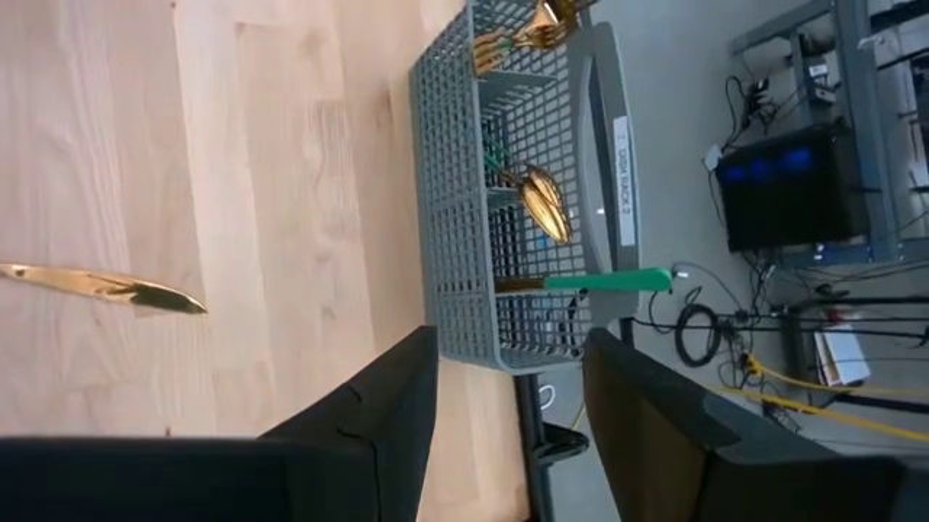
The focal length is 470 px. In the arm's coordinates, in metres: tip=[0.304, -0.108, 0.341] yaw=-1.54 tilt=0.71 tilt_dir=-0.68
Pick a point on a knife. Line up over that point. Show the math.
Knife: at (111, 287)
Where the gripper would land: (285, 339)
Gap right in the image ≈ -0.129 m
Gap up in the image ≈ 0.038 m
Image right, in the arm's axes = (cos(yaw), sin(yaw)) = (cos(-1.54), sin(-1.54)) = (0.031, -1.000)
Image up, in the arm's axes = (-sin(yaw), cos(yaw)) = (1.000, 0.031)
Move = gap right · image right + gap up · image up = -0.129 · (0.031, -1.000) + 0.038 · (1.000, 0.031) = (0.034, 0.130) m
New position = tip + move = (0.304, -0.108) + (0.034, 0.130) = (0.338, 0.022) m
Distance to move = √(0.034² + 0.130²) = 0.134 m
Already lined up (within 0.02 m)? 0.134 ≥ 0.02, so no
